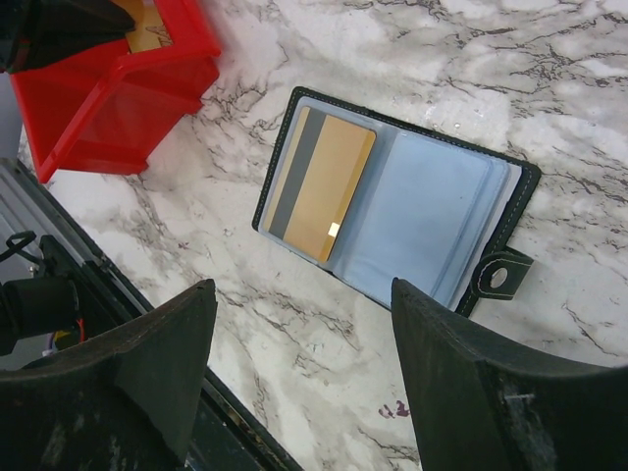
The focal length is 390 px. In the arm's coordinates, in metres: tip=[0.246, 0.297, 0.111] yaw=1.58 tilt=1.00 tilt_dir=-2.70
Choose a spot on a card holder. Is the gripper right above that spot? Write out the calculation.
Card holder: pixel (376, 196)
Going straight down, the gripper lands at: (391, 271)
Offset right in the image ≈ -0.008 m
Offset up in the image ≈ 0.043 m
Image right, in the arm's axes = (cos(yaw), sin(yaw)) = (cos(1.58), sin(1.58)) = (-0.009, 1.000)
Image up, in the arm's axes = (-sin(yaw), cos(yaw)) = (-1.000, -0.009)
Move = offset right × image right + offset up × image up = -0.008 × (-0.009, 1.000) + 0.043 × (-1.000, -0.009) = (-0.043, -0.008) m
Goal = tip + move = (0.246, 0.297) + (-0.043, -0.008) = (0.203, 0.289) m
Distance to move = √((-0.043)² + (-0.008)²) = 0.044 m
Lined up (within 0.02 m)? 0.044 ≥ 0.02, so no
